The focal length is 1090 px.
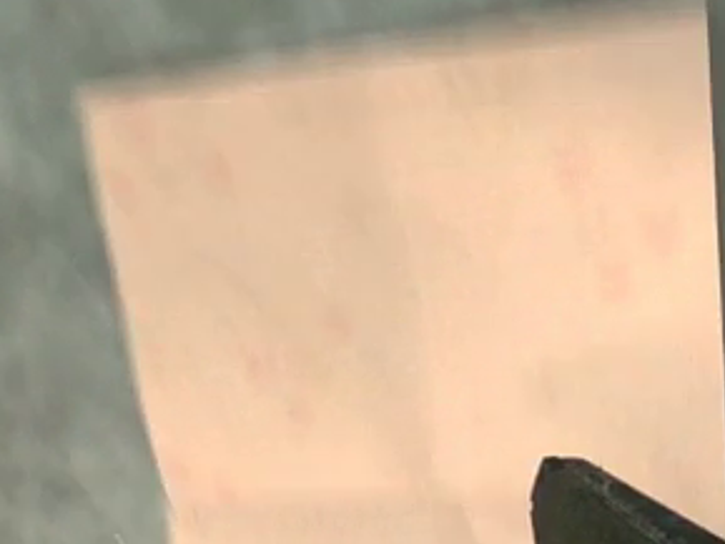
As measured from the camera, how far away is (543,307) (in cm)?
25.5

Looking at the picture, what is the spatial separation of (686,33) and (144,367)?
15.0 cm

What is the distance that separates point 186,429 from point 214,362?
0.02m

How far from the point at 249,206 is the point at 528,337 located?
0.239ft

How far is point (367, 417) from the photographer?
0.27 m

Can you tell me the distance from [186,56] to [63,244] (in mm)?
59

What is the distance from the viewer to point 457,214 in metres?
0.25

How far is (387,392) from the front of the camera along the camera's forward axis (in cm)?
26.8

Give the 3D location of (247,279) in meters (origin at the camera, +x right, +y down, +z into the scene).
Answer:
(-0.029, 0.002, 0.267)

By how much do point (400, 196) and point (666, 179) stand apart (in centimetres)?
5.8

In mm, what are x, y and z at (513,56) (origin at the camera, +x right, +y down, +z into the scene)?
(32, -47, 243)

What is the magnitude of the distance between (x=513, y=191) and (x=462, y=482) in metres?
0.07

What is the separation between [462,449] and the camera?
268 mm

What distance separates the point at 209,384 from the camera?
0.28 metres

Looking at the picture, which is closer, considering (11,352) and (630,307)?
(630,307)

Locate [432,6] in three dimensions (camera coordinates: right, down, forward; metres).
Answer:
(0.015, -0.058, 0.245)

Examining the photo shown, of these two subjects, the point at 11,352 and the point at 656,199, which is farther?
the point at 11,352

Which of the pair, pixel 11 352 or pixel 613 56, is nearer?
pixel 613 56

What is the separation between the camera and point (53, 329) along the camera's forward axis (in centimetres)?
28.2

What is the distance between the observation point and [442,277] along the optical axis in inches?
10.17

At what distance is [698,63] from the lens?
0.771 feet
